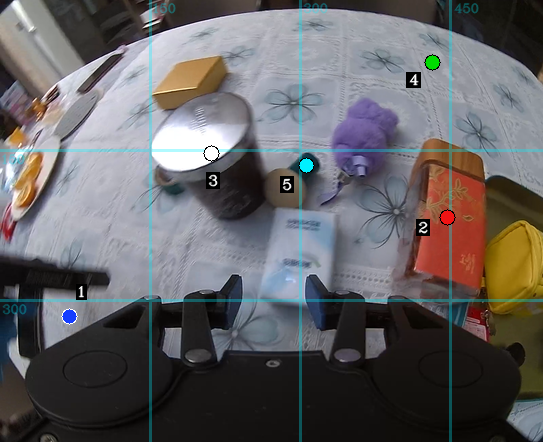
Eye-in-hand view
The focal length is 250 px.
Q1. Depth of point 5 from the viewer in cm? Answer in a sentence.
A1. The distance from the camera to point 5 is 23.4 cm.

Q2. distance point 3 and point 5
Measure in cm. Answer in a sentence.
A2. Taking depth into account, point 3 and point 5 are 10.3 cm apart.

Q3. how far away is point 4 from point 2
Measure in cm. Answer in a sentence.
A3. Between point 2 and point 4, the distance is 34.4 cm.

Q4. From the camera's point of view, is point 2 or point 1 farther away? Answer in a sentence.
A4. Given point 1 and point 2, the farther one from the lens is point 1.

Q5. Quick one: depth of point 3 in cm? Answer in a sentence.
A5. Looking through the camera, point 3 is about 16.0 cm away.

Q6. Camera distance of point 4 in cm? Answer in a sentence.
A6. Point 4 has a depth from the camera of 30.3 cm.

